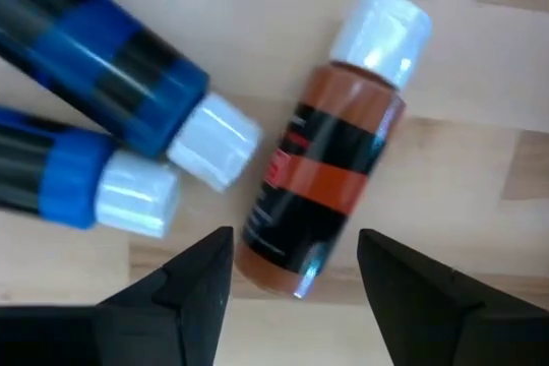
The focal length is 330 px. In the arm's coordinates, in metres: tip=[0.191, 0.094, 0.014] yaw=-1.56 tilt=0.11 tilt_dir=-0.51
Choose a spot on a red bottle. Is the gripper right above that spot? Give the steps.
Red bottle: at (321, 174)
Spot straight below the gripper: (297, 240)
Offset right in the image ~ 0.007 m
Offset up in the image ~ 0.022 m
Image right, in the arm's axes = (cos(yaw), sin(yaw)) = (cos(-1.56), sin(-1.56)) = (0.011, -1.000)
Image up, in the arm's axes = (-sin(yaw), cos(yaw)) = (1.000, 0.011)
Move = offset right * image right + offset up * image up = 0.007 * (0.011, -1.000) + 0.022 * (1.000, 0.011) = (0.022, -0.007) m
Goal = tip + move = (0.191, 0.094) + (0.022, -0.007) = (0.213, 0.087) m
Length of the move = sqrt(0.022**2 + (-0.007)**2) = 0.023 m
Lined up (within 0.02 m)? 0.023 >= 0.02, so no
